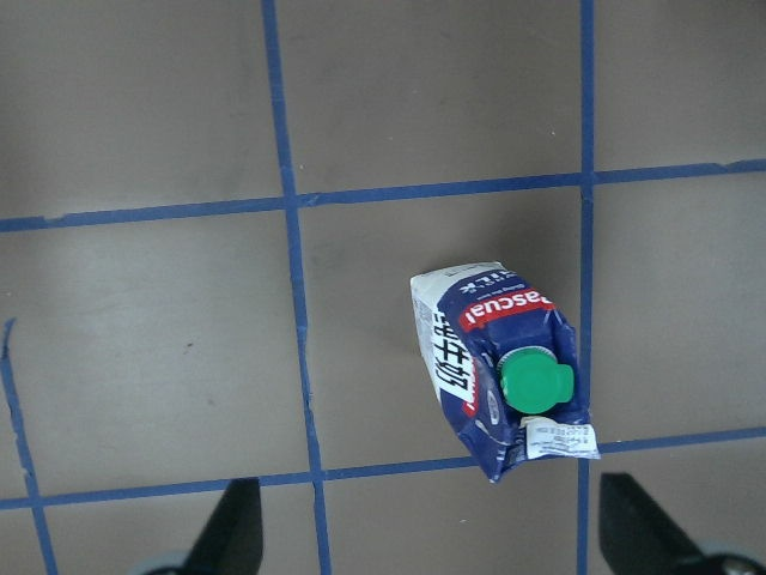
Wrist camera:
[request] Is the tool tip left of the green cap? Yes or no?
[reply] yes
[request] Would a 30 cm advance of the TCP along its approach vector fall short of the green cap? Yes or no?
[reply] no
